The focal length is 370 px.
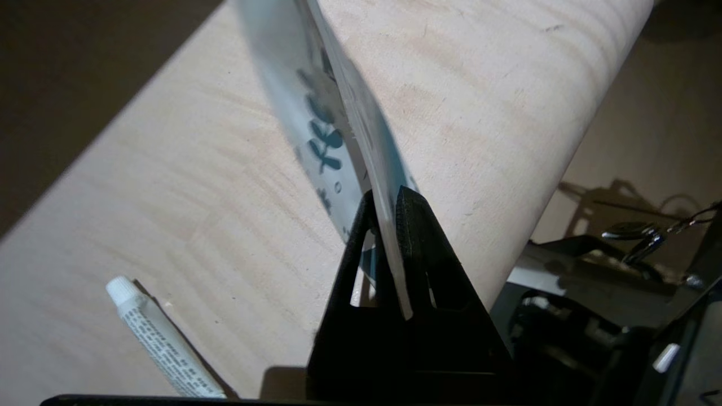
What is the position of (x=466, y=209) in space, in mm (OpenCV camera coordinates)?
(46, 0, 162)

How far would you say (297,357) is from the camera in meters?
0.15

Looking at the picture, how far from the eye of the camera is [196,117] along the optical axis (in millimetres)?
185

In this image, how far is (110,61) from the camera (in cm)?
20.0

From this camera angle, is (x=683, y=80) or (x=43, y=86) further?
(x=683, y=80)

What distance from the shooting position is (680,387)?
0.23 meters

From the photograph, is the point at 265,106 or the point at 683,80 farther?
the point at 683,80

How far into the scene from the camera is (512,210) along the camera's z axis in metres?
0.16

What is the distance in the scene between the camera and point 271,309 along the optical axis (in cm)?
15.3

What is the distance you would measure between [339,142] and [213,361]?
107mm

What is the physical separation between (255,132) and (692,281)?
1.052 ft

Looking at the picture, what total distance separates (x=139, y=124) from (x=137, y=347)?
10.8cm

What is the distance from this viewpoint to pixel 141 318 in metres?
0.14

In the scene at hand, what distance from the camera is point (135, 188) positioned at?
0.574 ft

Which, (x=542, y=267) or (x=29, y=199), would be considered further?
(x=542, y=267)

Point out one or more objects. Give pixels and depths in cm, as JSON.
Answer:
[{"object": "small white tube", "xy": [163, 343], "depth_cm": 14.1}]

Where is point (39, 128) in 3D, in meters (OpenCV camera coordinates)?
(-0.168, -0.042, 0.190)

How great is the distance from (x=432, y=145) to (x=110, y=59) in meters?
0.18
